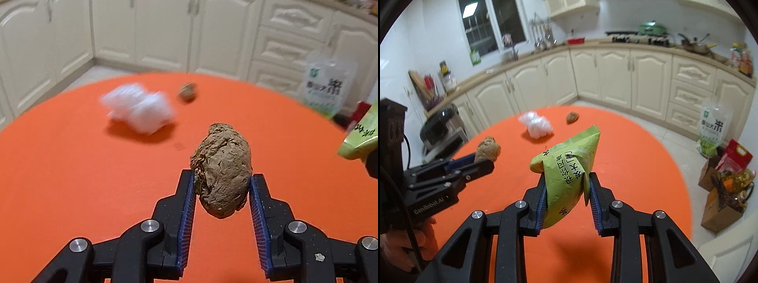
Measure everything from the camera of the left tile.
i wonder if the brown crumpled paper ball at (223, 169) is wider than 0.05 meters
Reply YES or NO. NO.
Is it the round orange table at (44, 197) or the brown crumpled paper ball at (223, 169) that's farther from the camera? The round orange table.
how long the brown crumpled paper ball at (223, 169) in real life
[m] Roughly 0.05 meters.
distance the brown crumpled paper ball at (223, 169) and the round orange table at (44, 197)
[m] Roughly 0.21 meters.
